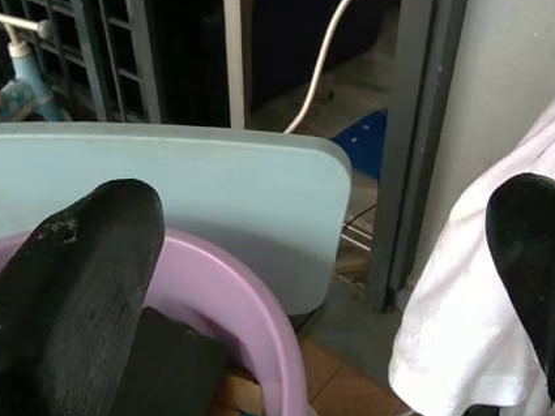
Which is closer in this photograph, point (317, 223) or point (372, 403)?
point (317, 223)

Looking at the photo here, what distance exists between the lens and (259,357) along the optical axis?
41.1cm

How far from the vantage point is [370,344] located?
1.056m

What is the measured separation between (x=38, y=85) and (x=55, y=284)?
148.7 centimetres

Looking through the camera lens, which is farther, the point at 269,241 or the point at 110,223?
the point at 269,241

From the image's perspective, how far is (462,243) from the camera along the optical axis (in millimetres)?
287

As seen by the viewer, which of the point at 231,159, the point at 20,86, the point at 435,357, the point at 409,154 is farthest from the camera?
the point at 20,86

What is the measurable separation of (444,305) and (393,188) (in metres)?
0.665

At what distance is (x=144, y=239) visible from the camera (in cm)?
9.5

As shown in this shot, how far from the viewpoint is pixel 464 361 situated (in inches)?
11.80

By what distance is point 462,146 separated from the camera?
0.877 meters

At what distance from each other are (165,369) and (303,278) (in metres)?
0.161

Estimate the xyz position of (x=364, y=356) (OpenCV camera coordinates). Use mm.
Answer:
(170, 286, 1038)

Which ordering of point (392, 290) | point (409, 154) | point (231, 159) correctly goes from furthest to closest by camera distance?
1. point (392, 290)
2. point (409, 154)
3. point (231, 159)

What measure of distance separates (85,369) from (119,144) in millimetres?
413

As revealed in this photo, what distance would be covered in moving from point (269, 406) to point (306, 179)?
0.600 feet

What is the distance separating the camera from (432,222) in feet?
3.262

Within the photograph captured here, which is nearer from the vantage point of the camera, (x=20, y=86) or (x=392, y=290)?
(x=392, y=290)

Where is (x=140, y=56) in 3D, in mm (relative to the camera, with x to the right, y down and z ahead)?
(-332, -368, 1283)

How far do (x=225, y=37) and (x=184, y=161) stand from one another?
2.962 ft

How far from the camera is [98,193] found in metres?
0.088

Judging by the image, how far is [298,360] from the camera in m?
0.345

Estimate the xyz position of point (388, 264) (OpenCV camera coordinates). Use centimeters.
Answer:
(21.9, 11.0, 104.8)
